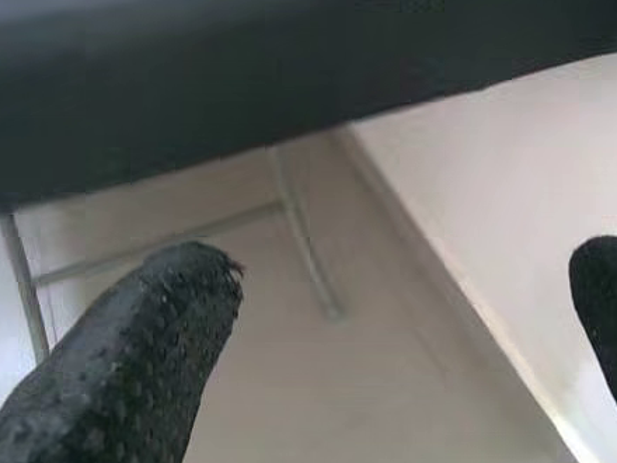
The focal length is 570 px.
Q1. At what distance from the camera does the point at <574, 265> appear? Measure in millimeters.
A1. Close to 100 mm.

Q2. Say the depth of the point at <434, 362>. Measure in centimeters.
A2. It's 87.1 cm away.

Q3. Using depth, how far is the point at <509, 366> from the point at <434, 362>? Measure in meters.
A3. The distance is about 0.117 m.

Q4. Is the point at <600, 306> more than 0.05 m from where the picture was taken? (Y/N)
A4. Y

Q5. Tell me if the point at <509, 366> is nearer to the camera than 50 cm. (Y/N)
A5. N

